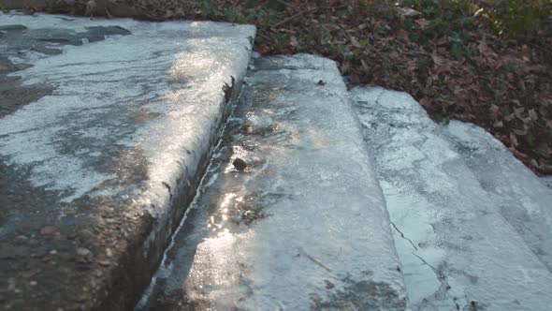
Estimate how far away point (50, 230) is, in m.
0.878
